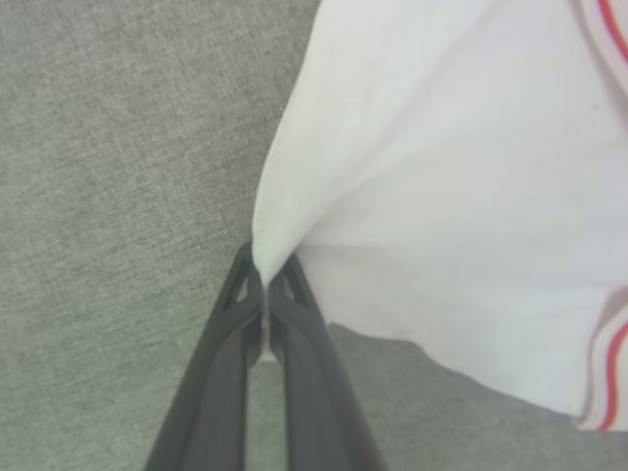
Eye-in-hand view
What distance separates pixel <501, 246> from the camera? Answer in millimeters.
Roughly 105 mm.
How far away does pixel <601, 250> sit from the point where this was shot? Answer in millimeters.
It's roughly 107 mm from the lens.
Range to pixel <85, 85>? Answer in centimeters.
10.0 cm from the camera.
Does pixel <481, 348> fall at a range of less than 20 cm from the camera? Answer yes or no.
yes
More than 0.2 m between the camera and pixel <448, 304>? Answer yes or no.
no
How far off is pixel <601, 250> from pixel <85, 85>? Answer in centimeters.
Estimated: 15.4 cm.
